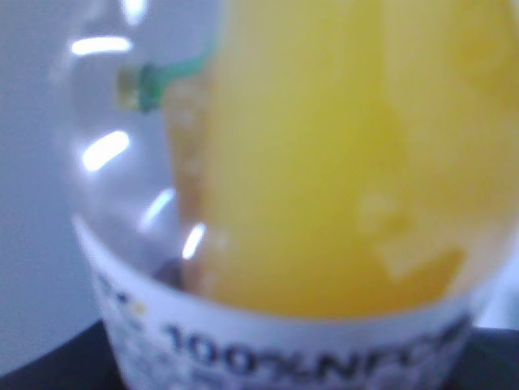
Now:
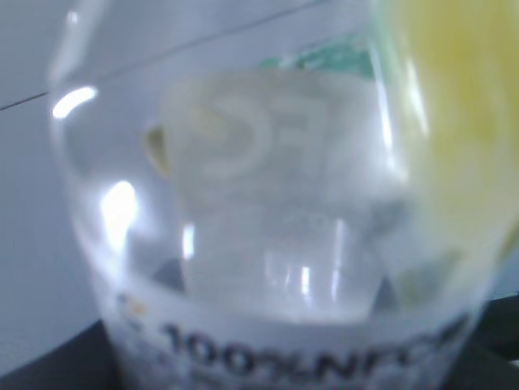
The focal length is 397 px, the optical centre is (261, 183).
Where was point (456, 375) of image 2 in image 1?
on the gripper
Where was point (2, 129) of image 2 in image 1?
out of view
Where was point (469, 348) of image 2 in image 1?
on the gripper
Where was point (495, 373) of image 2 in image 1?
on the gripper
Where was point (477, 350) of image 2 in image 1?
on the gripper
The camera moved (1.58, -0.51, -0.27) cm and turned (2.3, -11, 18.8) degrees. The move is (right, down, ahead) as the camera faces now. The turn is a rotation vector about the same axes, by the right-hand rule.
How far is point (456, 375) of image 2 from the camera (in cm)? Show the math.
Same point in image 1: it moves with the camera, so can't triangulate
Depth: about 6.4 cm
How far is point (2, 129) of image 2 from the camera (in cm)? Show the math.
Same point in image 1: out of view, so can't triangulate
Depth: about 24.4 cm
